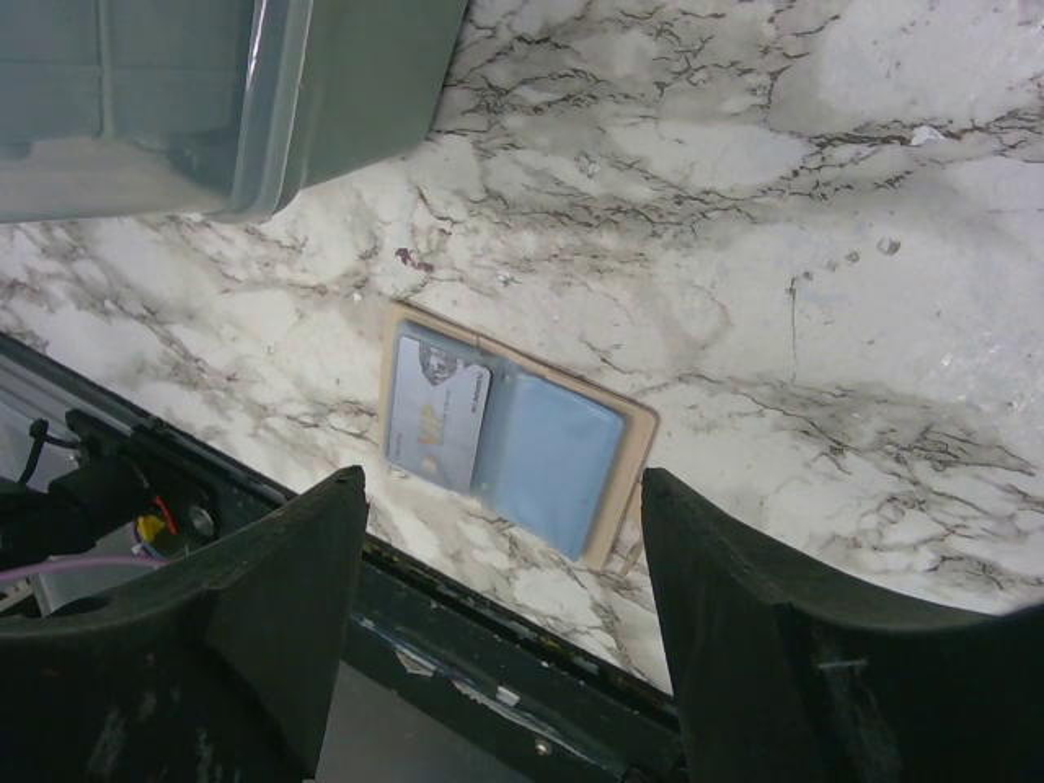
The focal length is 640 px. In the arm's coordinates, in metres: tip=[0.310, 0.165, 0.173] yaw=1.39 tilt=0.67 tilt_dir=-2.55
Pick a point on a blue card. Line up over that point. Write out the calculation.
Blue card: at (557, 460)
Spot straight below the gripper: (693, 311)
Error right in the picture ≈ -0.062 m
Error up in the picture ≈ -0.085 m
Picture right, in the arm's axes = (cos(yaw), sin(yaw)) = (cos(1.39), sin(1.39)) = (0.180, 0.984)
Picture up, in the arm's axes = (-sin(yaw), cos(yaw)) = (-0.984, 0.180)
Move = error right × picture right + error up × picture up = -0.062 × (0.180, 0.984) + (-0.085) × (-0.984, 0.180) = (0.072, -0.076) m
Target = tip + move = (0.310, 0.165) + (0.072, -0.076) = (0.382, 0.089) m
Distance to move = √(0.072² + (-0.076)²) = 0.105 m
Lined up before moving (within 0.02 m)? 0.105 ≥ 0.02, so no
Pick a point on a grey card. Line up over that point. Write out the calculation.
Grey card: at (434, 406)
Spot straight below the gripper: (693, 311)
Error right in the picture ≈ -0.133 m
Error up in the picture ≈ -0.066 m
Picture right, in the arm's axes = (cos(yaw), sin(yaw)) = (cos(1.39), sin(1.39)) = (0.180, 0.984)
Picture up, in the arm's axes = (-sin(yaw), cos(yaw)) = (-0.984, 0.180)
Move = error right × picture right + error up × picture up = -0.133 × (0.180, 0.984) + (-0.066) × (-0.984, 0.180) = (0.041, -0.143) m
Target = tip + move = (0.310, 0.165) + (0.041, -0.143) = (0.351, 0.022) m
Distance to move = √(0.041² + (-0.143)²) = 0.149 m
Lined up before moving (within 0.02 m)? 0.149 ≥ 0.02, so no
